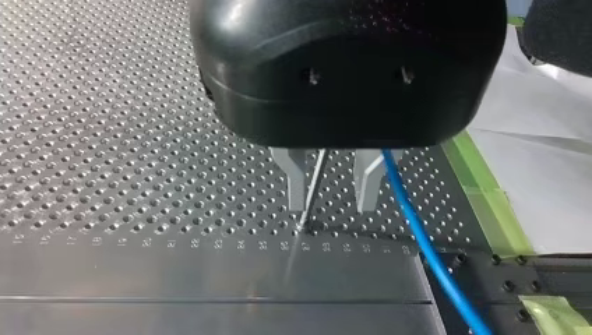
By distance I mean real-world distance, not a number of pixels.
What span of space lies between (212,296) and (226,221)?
0.078 meters

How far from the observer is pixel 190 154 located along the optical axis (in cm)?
45.3

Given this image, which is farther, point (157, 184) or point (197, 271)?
point (157, 184)

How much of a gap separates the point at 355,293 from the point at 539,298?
0.180m

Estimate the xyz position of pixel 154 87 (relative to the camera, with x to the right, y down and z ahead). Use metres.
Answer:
(-0.180, -0.115, 0.522)

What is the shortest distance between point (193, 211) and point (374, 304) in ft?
0.608

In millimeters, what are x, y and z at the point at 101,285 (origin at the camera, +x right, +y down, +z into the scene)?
(-156, 82, 332)

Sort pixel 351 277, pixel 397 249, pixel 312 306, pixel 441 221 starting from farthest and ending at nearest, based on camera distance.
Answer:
pixel 441 221 > pixel 397 249 > pixel 351 277 > pixel 312 306

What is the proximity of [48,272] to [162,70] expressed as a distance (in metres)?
0.306

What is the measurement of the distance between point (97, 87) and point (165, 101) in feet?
0.263

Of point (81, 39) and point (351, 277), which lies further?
point (81, 39)

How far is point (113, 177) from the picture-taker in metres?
0.410

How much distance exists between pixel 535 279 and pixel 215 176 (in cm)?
33.2

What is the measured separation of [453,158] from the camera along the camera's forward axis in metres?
0.529

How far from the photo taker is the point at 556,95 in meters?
0.740

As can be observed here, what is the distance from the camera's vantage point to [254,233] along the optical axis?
394 millimetres

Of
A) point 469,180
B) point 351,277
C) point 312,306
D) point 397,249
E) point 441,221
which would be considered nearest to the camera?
point 312,306

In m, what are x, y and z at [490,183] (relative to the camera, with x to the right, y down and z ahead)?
(0.227, 0.004, 0.508)

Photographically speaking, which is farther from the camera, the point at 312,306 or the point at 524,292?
the point at 524,292

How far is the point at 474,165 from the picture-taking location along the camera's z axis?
20.78 inches

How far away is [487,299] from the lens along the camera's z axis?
0.389 m

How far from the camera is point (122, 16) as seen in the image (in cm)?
62.8

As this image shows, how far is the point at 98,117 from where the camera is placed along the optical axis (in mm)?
465
